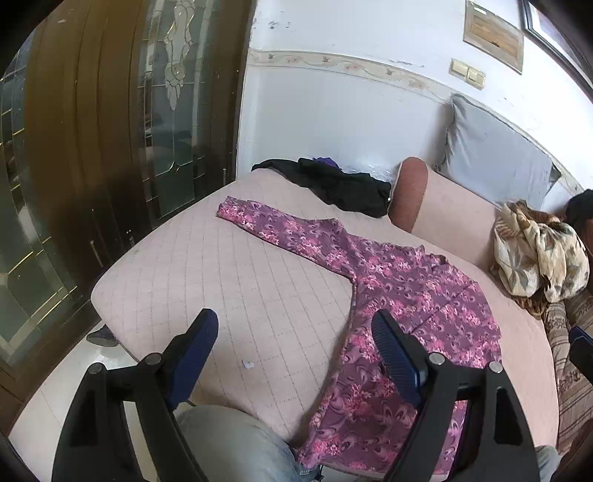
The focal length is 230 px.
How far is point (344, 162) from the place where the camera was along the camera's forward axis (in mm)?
1009

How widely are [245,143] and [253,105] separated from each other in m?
0.22

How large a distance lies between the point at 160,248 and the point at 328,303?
1.240ft

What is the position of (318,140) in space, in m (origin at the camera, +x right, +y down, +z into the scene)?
(0.119, -0.522, 1.009)

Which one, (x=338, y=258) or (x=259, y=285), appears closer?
(x=259, y=285)

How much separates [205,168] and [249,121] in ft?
1.15

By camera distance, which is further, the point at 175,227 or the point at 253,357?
the point at 175,227

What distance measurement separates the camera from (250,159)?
4.010ft

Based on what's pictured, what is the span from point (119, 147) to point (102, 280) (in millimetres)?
478

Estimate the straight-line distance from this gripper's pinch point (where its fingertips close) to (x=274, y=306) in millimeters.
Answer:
263

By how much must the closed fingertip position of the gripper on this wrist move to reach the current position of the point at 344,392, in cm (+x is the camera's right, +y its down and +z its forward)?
(6.8, 15.7, 12.7)

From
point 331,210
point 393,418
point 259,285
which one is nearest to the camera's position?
point 393,418

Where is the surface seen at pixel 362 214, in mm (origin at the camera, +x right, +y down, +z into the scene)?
(219, -110, 704)

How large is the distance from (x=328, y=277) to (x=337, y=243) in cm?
11.5

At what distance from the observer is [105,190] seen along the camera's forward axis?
556 millimetres

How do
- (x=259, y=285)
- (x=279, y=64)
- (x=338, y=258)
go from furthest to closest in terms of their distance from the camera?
1. (x=279, y=64)
2. (x=338, y=258)
3. (x=259, y=285)

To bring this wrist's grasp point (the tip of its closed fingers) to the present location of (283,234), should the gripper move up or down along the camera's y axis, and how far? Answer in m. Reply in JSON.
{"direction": "up", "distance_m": 0.071}

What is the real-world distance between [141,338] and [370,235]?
1.977ft

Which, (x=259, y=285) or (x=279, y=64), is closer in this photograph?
(x=259, y=285)

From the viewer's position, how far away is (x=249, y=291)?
1.312ft

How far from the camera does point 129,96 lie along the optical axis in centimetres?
47.2

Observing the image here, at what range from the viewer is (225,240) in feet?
1.65

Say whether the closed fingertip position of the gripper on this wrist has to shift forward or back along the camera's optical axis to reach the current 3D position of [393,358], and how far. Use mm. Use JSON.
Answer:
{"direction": "back", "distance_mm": 50}

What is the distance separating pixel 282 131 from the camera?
106.1 cm

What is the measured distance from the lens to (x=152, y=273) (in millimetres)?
391

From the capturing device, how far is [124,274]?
375 millimetres

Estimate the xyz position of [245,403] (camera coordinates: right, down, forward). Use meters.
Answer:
(-0.065, 0.206, 0.252)
